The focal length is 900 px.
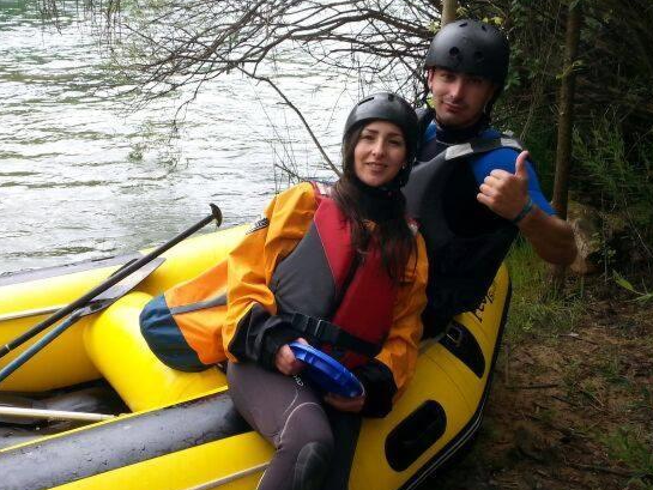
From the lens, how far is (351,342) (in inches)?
101

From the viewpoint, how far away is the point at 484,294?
117 inches

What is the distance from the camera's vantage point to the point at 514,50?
4.50 metres

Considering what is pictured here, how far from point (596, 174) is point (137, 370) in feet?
8.21

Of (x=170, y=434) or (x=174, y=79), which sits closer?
(x=170, y=434)

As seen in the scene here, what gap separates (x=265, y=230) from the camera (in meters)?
2.68

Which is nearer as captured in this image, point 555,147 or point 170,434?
point 170,434

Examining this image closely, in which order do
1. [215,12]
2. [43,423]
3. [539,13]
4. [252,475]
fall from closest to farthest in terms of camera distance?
[252,475] < [43,423] < [539,13] < [215,12]

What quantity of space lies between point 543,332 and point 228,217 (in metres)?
3.18

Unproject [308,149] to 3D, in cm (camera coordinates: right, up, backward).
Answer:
(-16, 86, -805)

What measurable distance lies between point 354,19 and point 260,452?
3.36 meters

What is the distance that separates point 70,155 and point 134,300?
5120mm

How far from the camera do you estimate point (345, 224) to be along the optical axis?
2.57m

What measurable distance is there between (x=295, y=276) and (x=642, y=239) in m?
2.46

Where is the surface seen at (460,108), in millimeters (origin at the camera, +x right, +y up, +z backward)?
(415, 424, -2820)

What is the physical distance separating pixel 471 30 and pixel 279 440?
4.46 feet

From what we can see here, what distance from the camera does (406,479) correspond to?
2.89m

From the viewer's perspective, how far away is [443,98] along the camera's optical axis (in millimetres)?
2828

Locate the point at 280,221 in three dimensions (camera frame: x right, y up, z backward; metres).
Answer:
(-0.13, 0.07, -2.64)

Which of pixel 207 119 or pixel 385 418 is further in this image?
pixel 207 119

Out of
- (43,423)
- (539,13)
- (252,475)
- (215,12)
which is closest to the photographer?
(252,475)

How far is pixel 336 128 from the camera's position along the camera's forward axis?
856 centimetres

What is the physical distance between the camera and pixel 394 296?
2.62m
